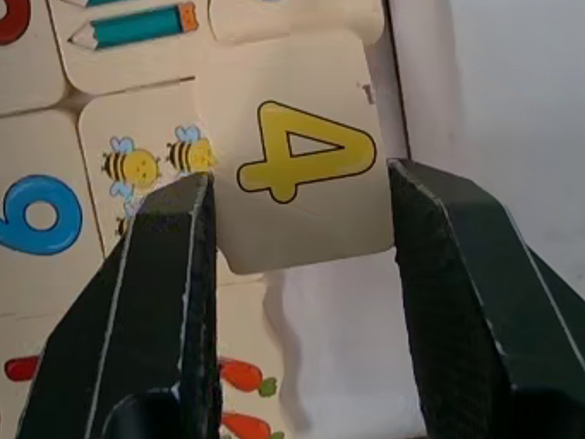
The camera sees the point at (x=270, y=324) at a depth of 12.9 centimetres.
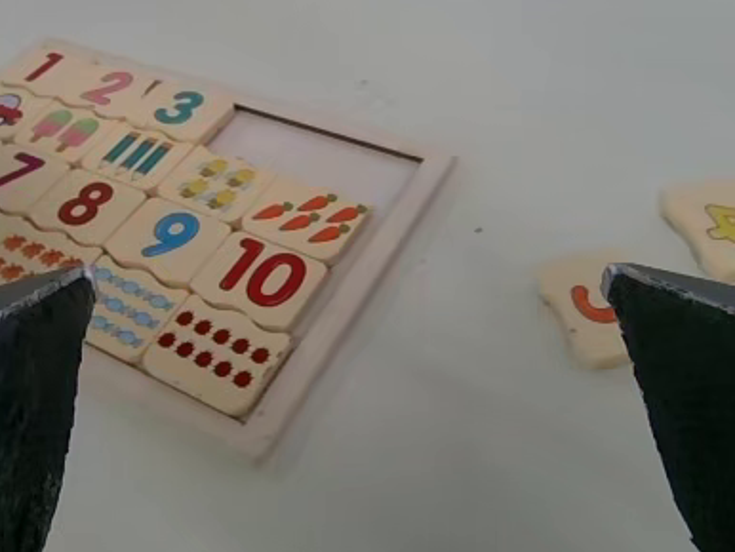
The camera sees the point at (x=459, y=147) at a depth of 27.1 centimetres.
